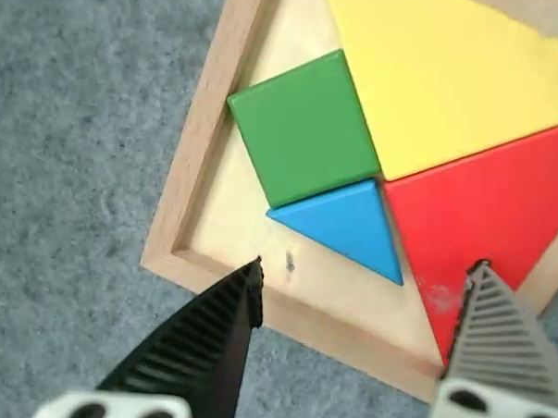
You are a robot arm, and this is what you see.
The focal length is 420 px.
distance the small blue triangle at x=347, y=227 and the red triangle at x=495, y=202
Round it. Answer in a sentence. Going straight from the small blue triangle at x=347, y=227 to the red triangle at x=495, y=202 covers 0.04 m.
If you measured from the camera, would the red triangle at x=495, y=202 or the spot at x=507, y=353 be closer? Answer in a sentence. Of the red triangle at x=495, y=202 and the spot at x=507, y=353, nearest the camera position is the spot at x=507, y=353.
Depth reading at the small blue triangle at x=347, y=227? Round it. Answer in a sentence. The depth at the small blue triangle at x=347, y=227 is 0.13 m.
